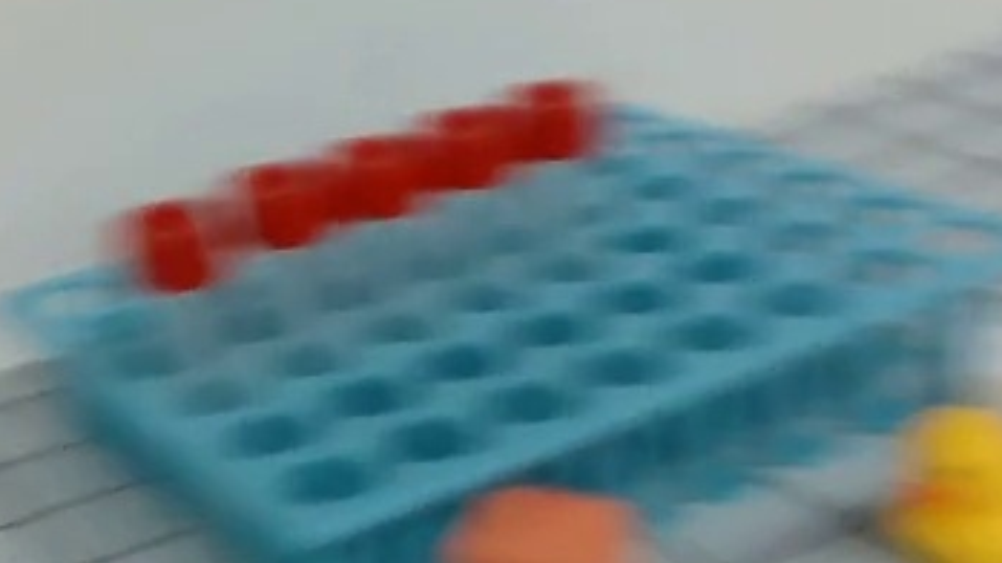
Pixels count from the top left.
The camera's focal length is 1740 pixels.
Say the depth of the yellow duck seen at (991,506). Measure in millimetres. 462 mm
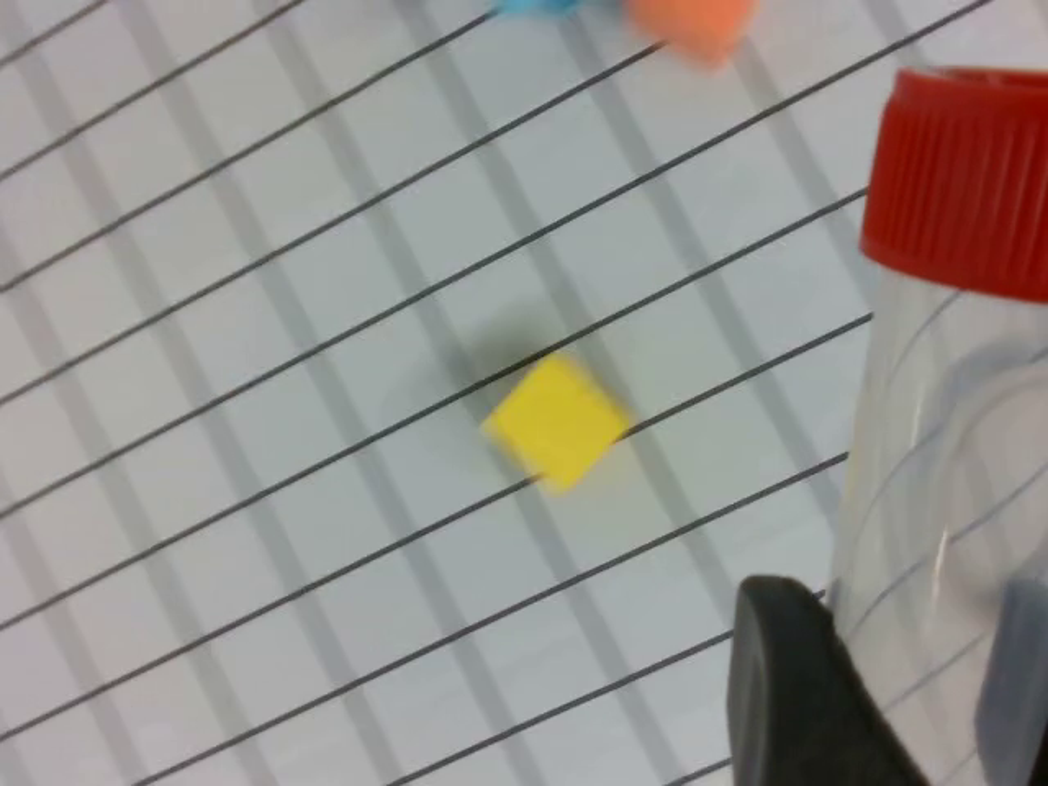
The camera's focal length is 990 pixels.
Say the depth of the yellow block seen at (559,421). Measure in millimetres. 328 mm
